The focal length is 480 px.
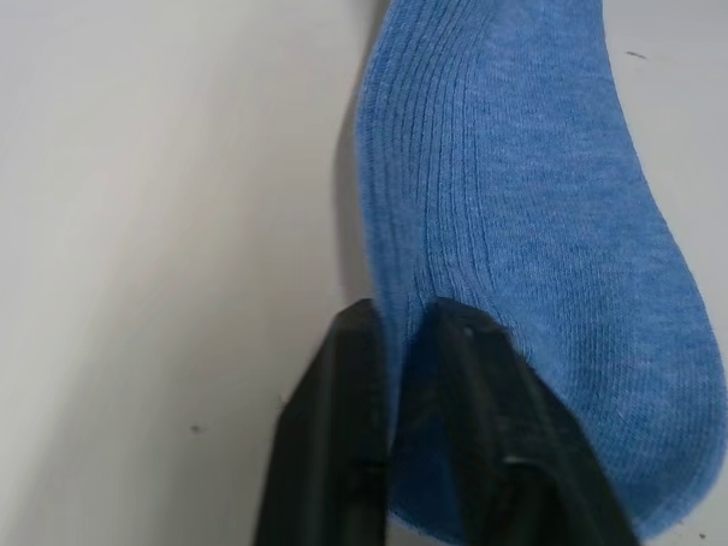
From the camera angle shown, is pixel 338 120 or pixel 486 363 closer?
pixel 486 363

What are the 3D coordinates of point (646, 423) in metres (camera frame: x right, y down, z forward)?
(0.056, 0.030, 0.093)

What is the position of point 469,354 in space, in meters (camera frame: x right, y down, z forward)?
(0.016, 0.012, 0.072)

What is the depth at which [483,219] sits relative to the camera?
11.0 centimetres

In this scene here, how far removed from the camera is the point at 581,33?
0.136m

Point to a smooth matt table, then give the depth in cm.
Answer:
(146, 219), 11.1 cm

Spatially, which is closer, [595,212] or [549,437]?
[549,437]

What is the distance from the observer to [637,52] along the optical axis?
0.508ft

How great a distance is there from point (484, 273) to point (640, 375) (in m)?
0.038

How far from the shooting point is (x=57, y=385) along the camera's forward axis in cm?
9.6

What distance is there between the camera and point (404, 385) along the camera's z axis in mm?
85

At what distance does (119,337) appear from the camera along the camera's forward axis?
0.101m

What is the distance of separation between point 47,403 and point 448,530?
0.081 meters

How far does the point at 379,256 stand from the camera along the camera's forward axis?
9.8cm

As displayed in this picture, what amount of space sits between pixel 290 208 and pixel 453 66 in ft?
0.180

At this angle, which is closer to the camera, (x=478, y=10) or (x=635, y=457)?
(x=635, y=457)

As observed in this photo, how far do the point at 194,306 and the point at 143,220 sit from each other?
2.5 cm

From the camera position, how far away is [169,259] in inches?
4.25
